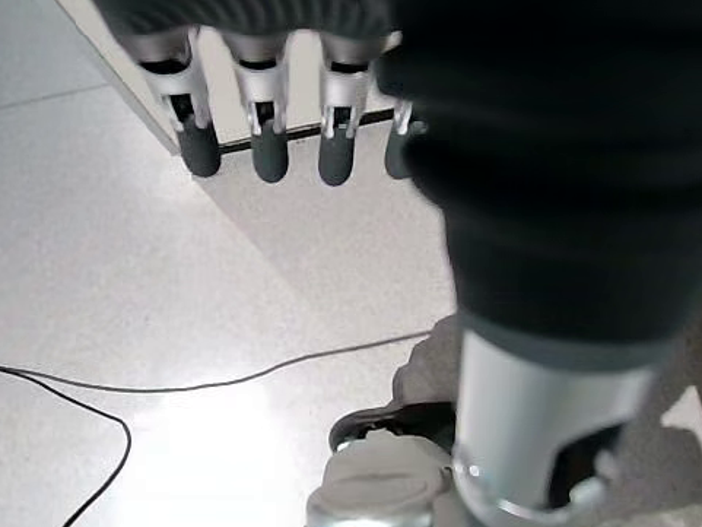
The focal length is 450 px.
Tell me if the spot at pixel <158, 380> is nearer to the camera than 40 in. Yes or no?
yes
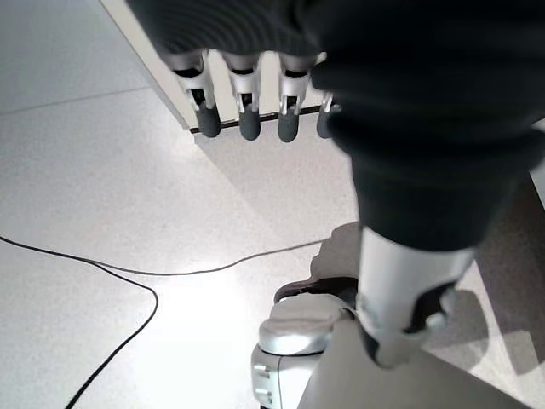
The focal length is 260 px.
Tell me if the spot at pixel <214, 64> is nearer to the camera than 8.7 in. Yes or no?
no
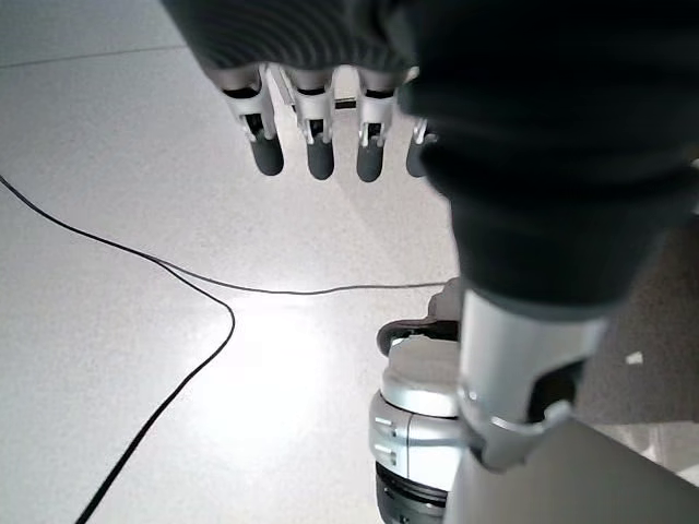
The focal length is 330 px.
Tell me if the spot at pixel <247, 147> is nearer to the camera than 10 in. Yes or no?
no
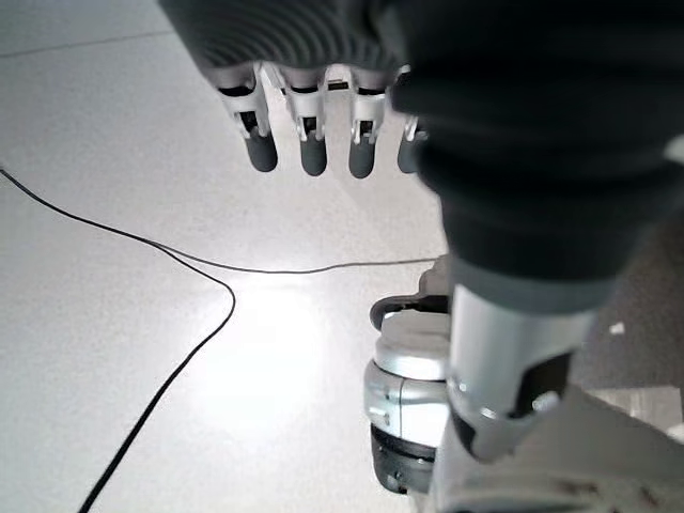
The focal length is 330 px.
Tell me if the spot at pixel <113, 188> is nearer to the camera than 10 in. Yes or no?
no
